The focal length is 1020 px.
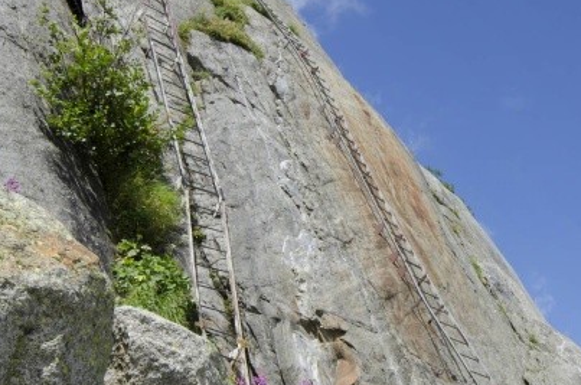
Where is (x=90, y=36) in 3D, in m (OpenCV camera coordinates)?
(-3.09, -2.42, 16.27)

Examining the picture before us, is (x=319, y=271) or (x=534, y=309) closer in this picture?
(x=319, y=271)

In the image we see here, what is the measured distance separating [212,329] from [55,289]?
7575mm

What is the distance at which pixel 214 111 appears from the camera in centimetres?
1763

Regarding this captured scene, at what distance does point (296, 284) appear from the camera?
15.0m

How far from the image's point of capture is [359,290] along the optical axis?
15.3 metres

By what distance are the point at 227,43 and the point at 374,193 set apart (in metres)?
4.29

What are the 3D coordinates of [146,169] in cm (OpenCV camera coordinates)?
(-209, -34, 1528)

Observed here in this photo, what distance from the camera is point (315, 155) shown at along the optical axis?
58.6 feet

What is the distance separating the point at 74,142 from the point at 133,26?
4172 millimetres

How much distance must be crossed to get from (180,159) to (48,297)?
995 cm

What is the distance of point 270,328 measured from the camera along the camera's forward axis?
1423cm

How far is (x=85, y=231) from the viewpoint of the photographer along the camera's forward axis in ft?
43.3

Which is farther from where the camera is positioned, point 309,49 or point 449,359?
point 309,49

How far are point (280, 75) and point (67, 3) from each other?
409 centimetres

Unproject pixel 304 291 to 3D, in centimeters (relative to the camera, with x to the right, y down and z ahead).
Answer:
(22, 144, 1488)

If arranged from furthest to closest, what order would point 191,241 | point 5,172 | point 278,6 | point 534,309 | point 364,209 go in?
point 278,6 > point 534,309 > point 364,209 > point 191,241 > point 5,172

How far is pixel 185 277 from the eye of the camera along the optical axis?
14185 millimetres

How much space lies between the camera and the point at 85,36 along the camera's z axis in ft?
49.1

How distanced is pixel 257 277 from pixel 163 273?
153cm

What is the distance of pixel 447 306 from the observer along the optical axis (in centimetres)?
1733

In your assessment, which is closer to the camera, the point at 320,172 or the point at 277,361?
the point at 277,361

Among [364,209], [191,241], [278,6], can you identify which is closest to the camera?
[191,241]
